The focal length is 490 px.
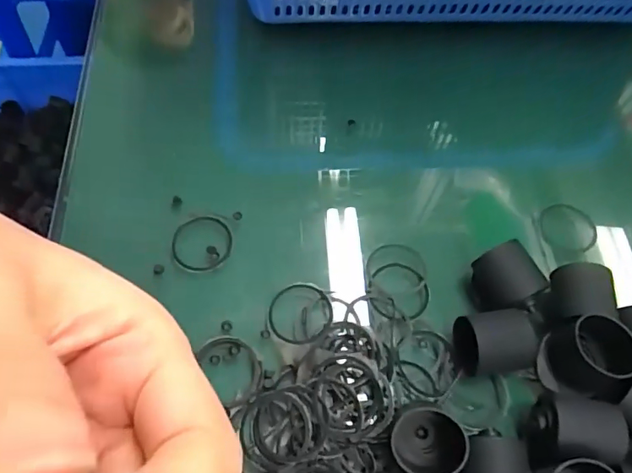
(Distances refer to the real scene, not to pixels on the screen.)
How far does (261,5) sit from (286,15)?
19mm

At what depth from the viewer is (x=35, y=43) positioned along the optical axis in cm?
90.1

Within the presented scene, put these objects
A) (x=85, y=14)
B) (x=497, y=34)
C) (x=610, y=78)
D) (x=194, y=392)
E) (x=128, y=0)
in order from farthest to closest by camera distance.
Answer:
(x=128, y=0) → (x=85, y=14) → (x=610, y=78) → (x=497, y=34) → (x=194, y=392)

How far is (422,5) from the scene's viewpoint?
34.1 centimetres

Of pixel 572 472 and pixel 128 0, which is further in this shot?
pixel 128 0

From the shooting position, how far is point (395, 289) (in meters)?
0.269

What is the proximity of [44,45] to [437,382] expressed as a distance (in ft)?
3.109

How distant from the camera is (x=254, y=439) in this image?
233mm

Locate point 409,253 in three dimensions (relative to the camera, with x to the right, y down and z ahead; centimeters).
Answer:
(5.3, 1.0, 28.0)

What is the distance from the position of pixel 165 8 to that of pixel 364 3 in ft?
2.565

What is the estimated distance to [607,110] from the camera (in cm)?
44.3

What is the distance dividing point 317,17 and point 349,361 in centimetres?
23.9

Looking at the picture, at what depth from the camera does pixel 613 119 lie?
459mm

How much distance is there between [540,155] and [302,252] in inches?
12.21

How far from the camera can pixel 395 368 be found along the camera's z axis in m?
0.249

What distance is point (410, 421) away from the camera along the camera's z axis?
23.5cm

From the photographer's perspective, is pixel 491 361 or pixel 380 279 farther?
pixel 380 279

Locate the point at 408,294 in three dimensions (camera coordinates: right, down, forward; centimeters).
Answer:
(5.0, 3.1, 26.7)

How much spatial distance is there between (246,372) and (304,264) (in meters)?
0.064

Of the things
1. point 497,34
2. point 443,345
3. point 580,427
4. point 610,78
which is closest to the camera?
point 580,427

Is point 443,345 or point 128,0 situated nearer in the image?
point 443,345

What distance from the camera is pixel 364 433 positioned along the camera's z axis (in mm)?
229

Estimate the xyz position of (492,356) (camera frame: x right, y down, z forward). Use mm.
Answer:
(84, 57, 235)
